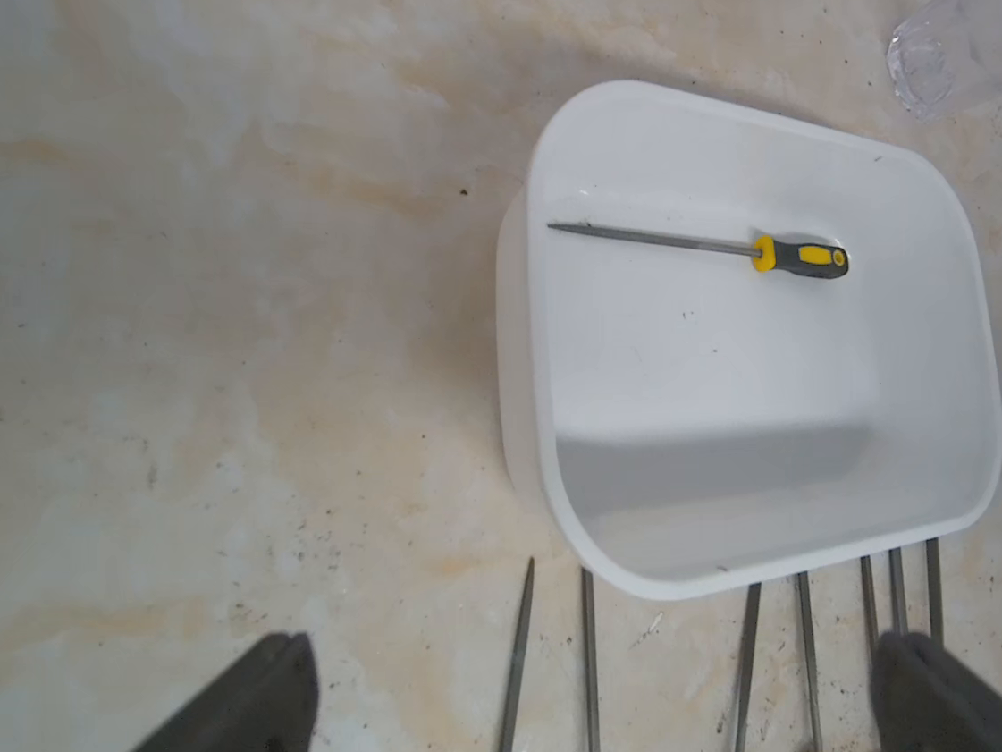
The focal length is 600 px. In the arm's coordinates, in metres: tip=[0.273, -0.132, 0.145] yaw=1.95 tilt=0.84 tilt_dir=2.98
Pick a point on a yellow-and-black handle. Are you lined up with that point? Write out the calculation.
Yellow-and-black handle: pixel (815, 261)
Going straight down, the gripper lands at: (375, 529)
Gap right in the image: about 0.209 m
Gap up in the image: about 0.113 m
Image right, in the arm's axes = (cos(yaw), sin(yaw)) = (cos(1.95), sin(1.95)) = (-0.370, 0.929)
Image up, in the arm's axes = (-sin(yaw), cos(yaw)) = (-0.929, -0.370)
Move = gap right * image right + gap up * image up = 0.209 * (-0.370, 0.929) + 0.113 * (-0.929, -0.370) = (-0.182, 0.152) m
Target = tip + move = (0.273, -0.132) + (-0.182, 0.152) = (0.091, 0.020) m
Distance to move = sqrt((-0.182)^2 + 0.152^2) = 0.237 m
Lined up (within 0.02 m)? 0.237 >= 0.02, so no
